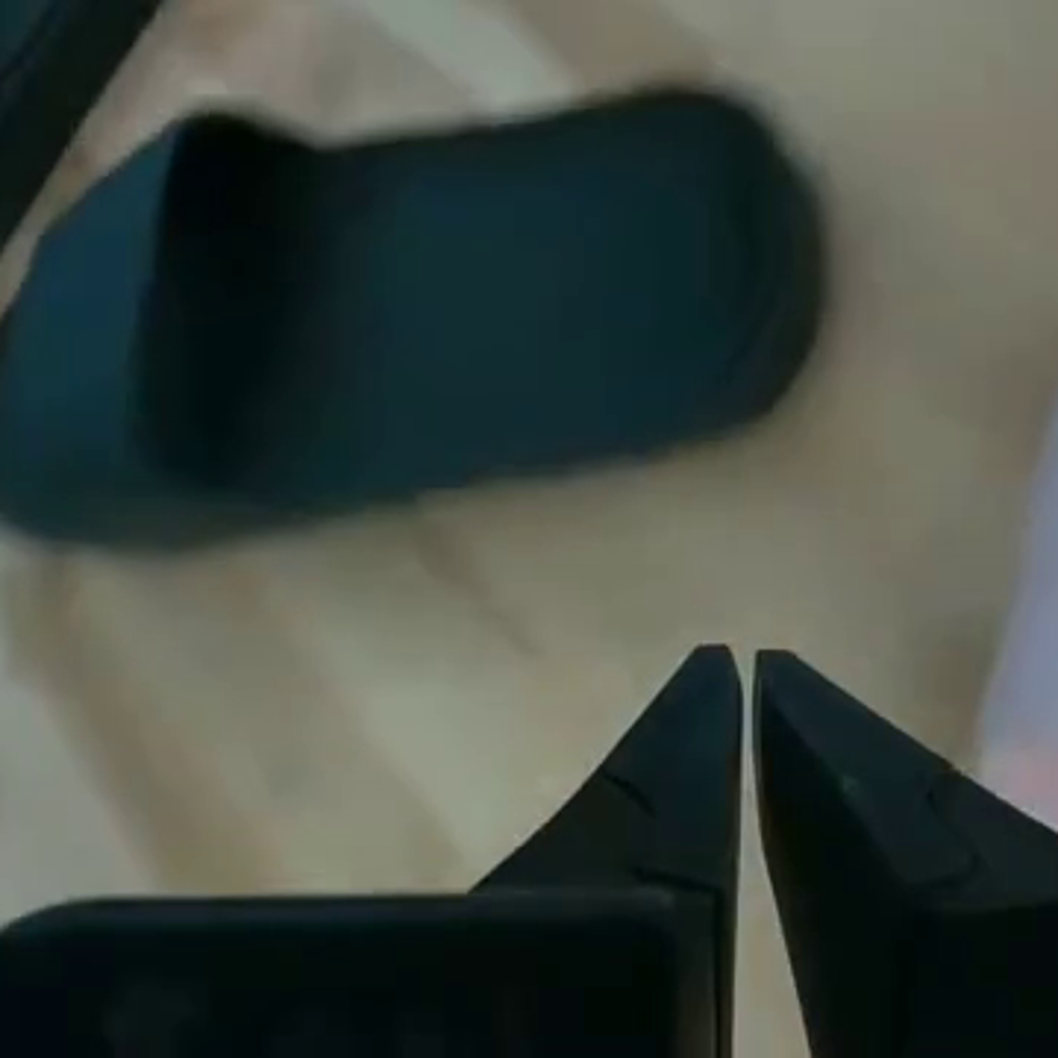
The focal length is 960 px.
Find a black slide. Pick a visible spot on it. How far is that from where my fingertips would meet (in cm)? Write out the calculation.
Where the fingertips would meet: at (767, 692), depth ~ 10.9 cm
Black slide: at (321, 333), depth ~ 21.9 cm
Forward = object depth - fingertip depth = 21.9 - 10.9 = 11.0 cm
Right of the fingertips ~ -9.2 cm
Down from the fingertips ~ -6.4 cm
Distance = sqrt(forward**2 + right**2 + down**2) = sqrt(11.0**2 + (-9.2)**2 + (-6.4)**2) = 15.7 cm
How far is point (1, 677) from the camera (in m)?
0.29
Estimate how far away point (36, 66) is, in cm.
28.6
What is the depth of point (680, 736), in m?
0.08
